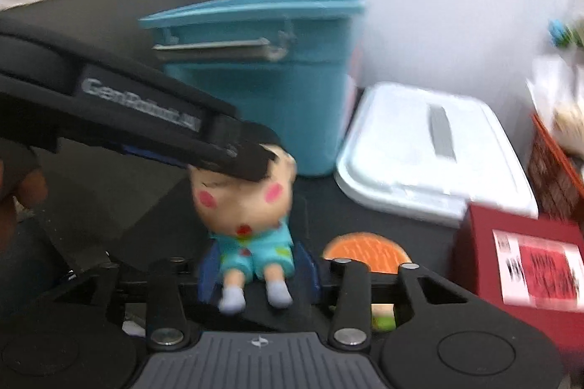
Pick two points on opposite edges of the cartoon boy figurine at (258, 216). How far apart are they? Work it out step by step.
True size ≈ 4.8 cm
Edge pixels: (203, 222), (288, 213)
Size in the image = √((288 − 203)² + (222 − 213)²) = 85 px
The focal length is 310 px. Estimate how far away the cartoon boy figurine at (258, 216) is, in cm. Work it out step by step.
Depth = focal length × true size ÷ size in the image = 310 × 4.8 ÷ 85 = 17.5 cm
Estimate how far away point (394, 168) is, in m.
0.251
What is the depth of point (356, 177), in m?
0.253
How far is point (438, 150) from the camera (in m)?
0.267
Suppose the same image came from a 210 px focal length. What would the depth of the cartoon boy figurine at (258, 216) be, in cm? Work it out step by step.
Depth = focal length × true size ÷ size in the image = 210 × 4.8 ÷ 85 = 11.9 cm
